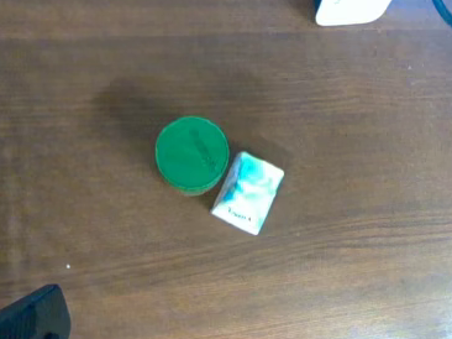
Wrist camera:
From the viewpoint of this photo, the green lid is 363 millimetres away.
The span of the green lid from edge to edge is 68 millimetres.
